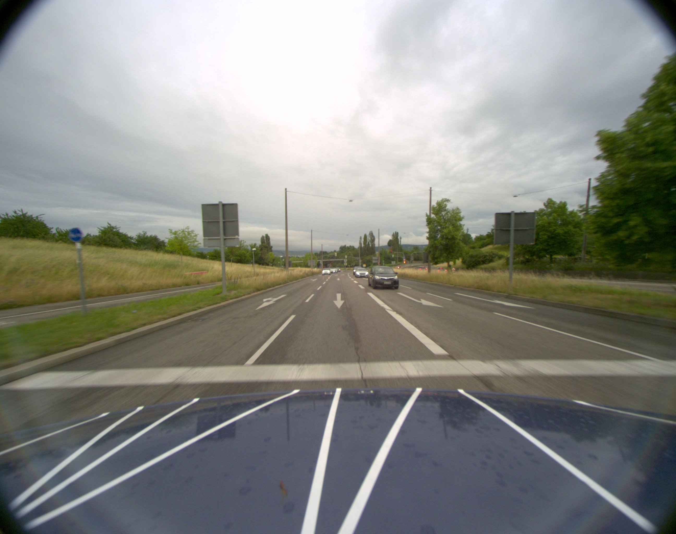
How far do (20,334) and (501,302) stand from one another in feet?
53.0

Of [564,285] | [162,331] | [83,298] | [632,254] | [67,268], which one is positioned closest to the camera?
[162,331]

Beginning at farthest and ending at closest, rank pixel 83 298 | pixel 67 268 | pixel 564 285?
1. pixel 67 268
2. pixel 564 285
3. pixel 83 298

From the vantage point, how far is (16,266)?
39.7 ft

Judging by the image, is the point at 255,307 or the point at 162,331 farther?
the point at 255,307

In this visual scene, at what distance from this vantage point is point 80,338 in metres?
5.33

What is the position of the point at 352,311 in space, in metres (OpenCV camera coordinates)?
(0.49, 1.57, 8.94)

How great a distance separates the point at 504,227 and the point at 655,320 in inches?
306

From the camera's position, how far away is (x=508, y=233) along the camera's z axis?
13403mm

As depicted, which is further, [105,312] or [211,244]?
[211,244]

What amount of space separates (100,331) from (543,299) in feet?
53.1

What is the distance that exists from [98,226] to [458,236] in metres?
82.6

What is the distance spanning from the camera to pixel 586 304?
378 inches

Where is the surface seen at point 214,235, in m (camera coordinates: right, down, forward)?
(-6.76, -1.84, 12.84)

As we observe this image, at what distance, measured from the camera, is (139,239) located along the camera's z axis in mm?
68925

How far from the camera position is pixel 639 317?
7.07 meters

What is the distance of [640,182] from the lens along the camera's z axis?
736 cm

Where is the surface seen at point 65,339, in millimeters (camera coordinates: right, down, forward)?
(-6178, 1567, 5349)

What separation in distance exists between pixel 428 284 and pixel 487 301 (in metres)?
10.8

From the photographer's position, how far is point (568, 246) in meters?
33.8

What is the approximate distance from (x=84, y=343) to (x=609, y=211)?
612 inches

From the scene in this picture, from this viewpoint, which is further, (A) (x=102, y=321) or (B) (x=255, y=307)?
(B) (x=255, y=307)

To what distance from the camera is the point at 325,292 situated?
15033 millimetres
